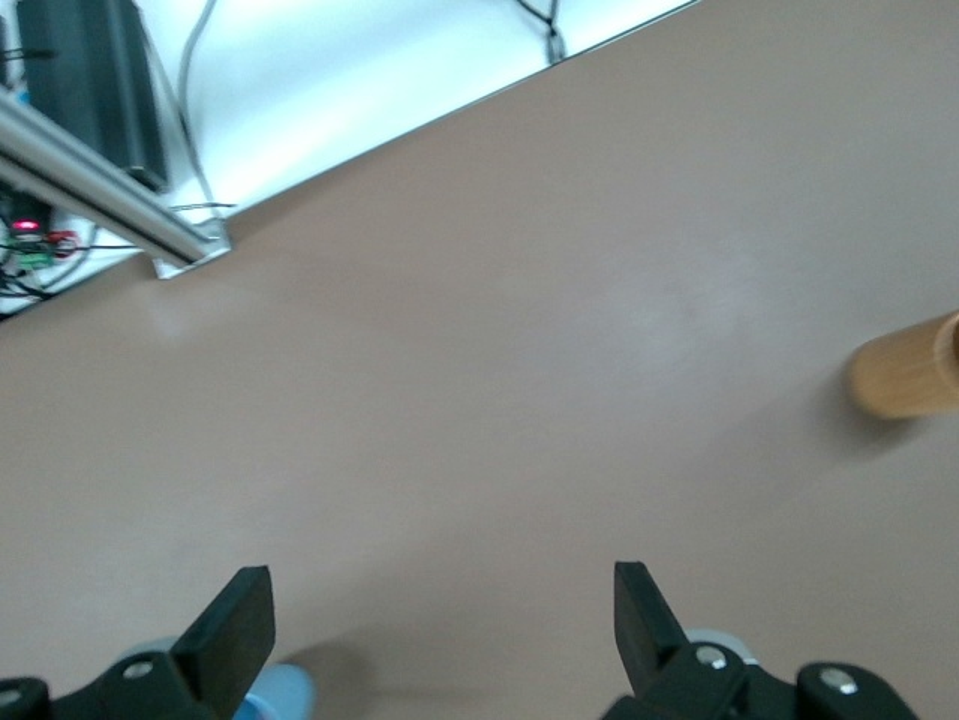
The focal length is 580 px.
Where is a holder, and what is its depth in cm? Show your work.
Location: (905, 368)
Edge pixels: (899, 331), (913, 417)
Apparent size = sqrt((913 - 899)^2 + (417 - 331)^2) = 87 px
True size ≈ 7.8 cm
Distance = focal length * true size / apparent size = 580 * 7.8 / 87 = 52.0 cm
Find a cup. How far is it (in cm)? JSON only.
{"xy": [277, 696], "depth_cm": 47.8}
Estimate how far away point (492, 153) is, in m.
0.615
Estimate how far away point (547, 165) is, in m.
0.609
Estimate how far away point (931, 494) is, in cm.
53.4
